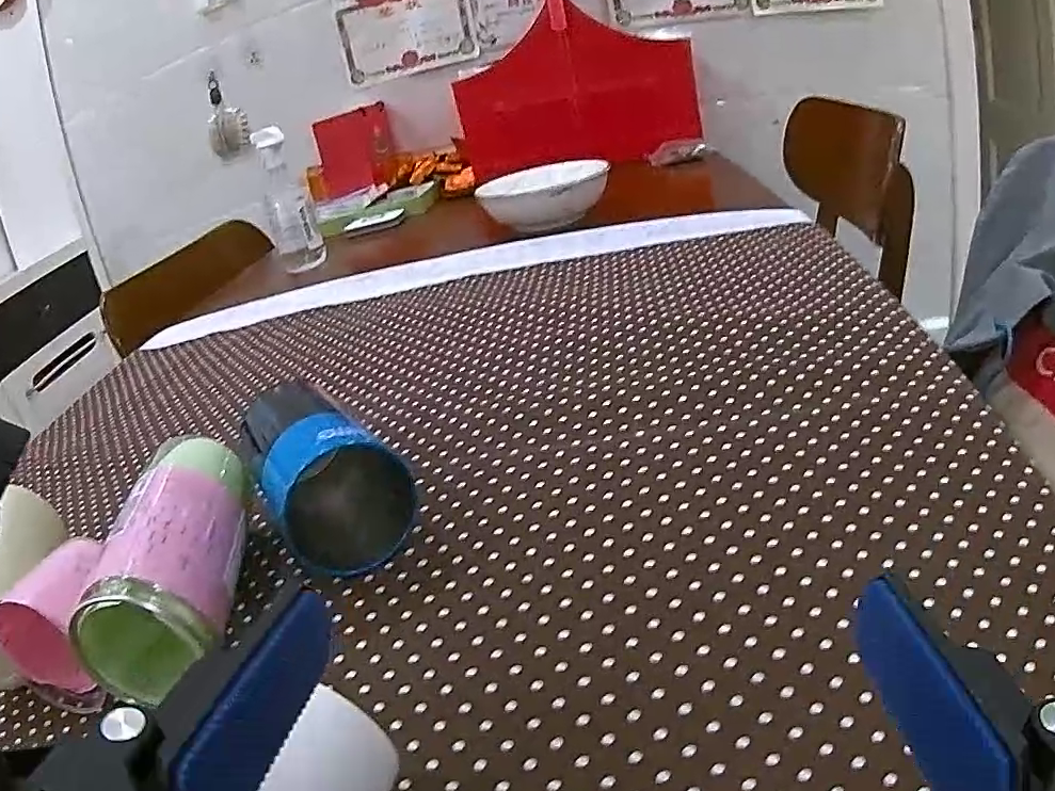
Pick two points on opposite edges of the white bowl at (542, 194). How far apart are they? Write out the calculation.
Real size ≈ 14.8 cm
Edge pixels: (487, 212), (606, 184)
Size in the image = √((606 − 487)² + (212 − 184)²) = 122 px
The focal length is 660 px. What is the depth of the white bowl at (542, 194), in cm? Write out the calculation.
Distance from the camera = focal length × real size ÷ size in the image = 660 × 14.8 ÷ 122 = 80.1 cm
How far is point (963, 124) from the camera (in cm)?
120.1
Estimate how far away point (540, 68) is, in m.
1.004
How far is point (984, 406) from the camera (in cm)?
30.5
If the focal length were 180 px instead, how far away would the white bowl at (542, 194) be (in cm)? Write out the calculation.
Distance from the camera = focal length × real size ÷ size in the image = 180 × 14.8 ÷ 122 = 21.8 cm
